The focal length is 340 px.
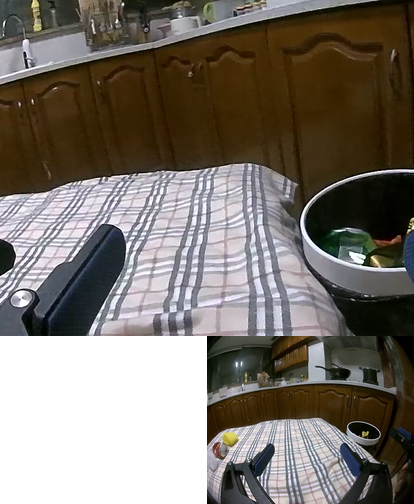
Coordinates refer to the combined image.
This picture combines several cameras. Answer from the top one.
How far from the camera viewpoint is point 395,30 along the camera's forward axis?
0.569 m

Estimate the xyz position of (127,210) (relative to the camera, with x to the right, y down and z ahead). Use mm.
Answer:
(-122, 65, 500)

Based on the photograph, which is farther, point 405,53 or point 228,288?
point 405,53

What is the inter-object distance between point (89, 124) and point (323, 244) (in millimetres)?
1446

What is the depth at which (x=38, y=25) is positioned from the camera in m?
1.778

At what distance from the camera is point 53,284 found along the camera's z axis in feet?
0.263

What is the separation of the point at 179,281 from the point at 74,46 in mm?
1936

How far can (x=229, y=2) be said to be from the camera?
1.580 metres

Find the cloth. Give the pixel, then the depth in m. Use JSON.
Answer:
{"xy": [201, 274], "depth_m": 0.329}

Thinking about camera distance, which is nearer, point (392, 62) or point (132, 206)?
point (132, 206)

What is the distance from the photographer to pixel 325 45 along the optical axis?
0.745 metres

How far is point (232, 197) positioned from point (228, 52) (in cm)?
79.0

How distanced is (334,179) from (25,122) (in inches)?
53.65

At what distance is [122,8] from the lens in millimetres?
1825

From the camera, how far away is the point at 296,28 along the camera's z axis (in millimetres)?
809

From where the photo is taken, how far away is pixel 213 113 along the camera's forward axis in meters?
1.332

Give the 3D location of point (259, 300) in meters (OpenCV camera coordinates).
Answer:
(0.039, 0.109, 0.256)

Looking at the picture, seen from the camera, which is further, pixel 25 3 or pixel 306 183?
pixel 25 3
